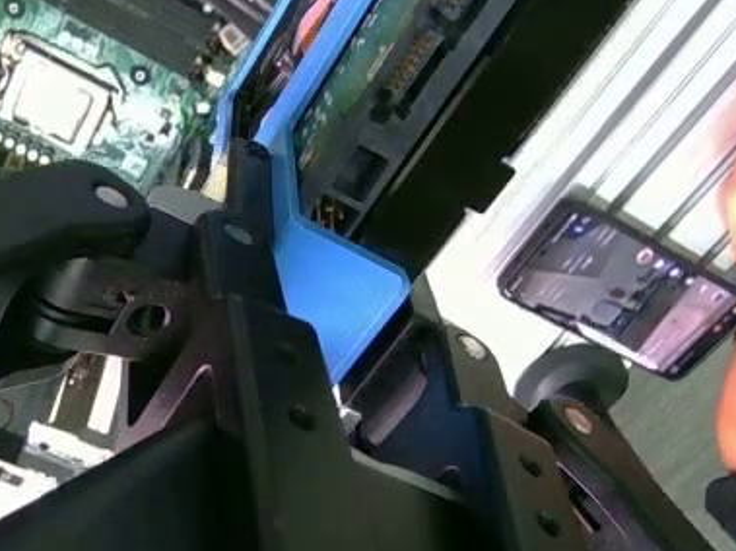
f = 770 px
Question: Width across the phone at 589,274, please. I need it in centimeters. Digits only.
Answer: 7.9

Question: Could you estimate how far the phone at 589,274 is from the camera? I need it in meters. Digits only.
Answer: 0.493

